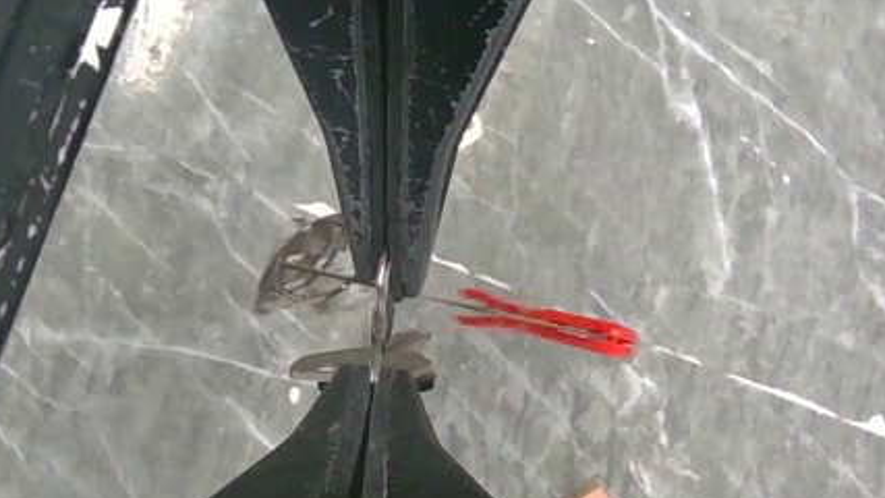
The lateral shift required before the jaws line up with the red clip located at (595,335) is 0.097 m to the right.
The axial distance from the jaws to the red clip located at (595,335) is 0.180 m.
